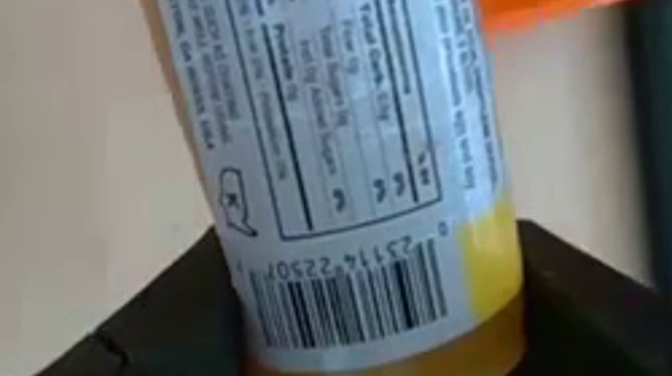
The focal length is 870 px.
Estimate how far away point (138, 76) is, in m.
0.231
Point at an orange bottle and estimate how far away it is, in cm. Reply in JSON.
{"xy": [294, 25], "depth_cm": 7.4}
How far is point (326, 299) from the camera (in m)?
0.081
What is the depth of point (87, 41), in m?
0.223
